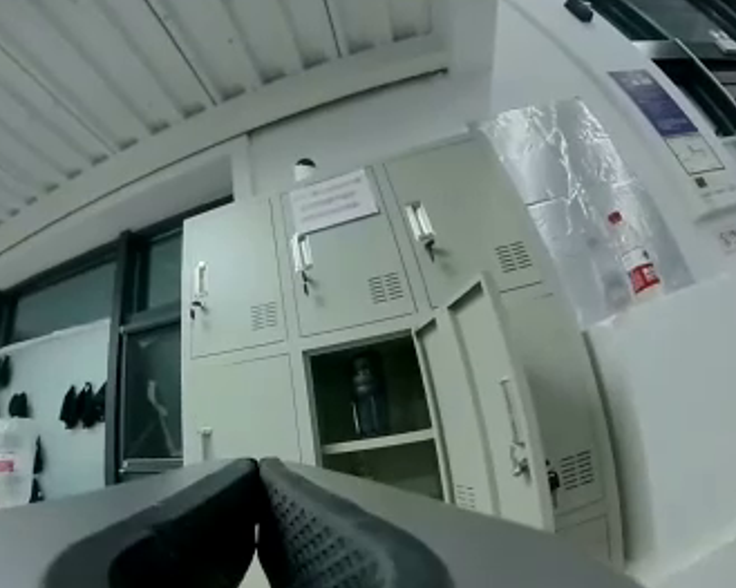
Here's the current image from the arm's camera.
Depth estimate for point (213, 81), please. (in m)
Answer: Its depth is about 1.59 meters.
What's farther from the viewpoint: point (265, 327) or point (316, 155)?
Answer: Point (316, 155), it's more distant.
Looking at this photo, what's the depth of point (19, 124) in m?
Answer: Roughly 1.17 meters.
Give me the range from the camera to point (168, 390). (in m)
Answer: Depth: 1.58 meters.
How long would a straight line from point (265, 327) to point (159, 247) be in m?
Answer: approx 1.64 meters
Point (159, 247) is how far from the camera in m?
Answer: The camera is 1.94 meters from point (159, 247).
In three-dimensional space, how far apart are point (168, 390) and point (213, 81) in m?
Answer: approx 1.80 meters
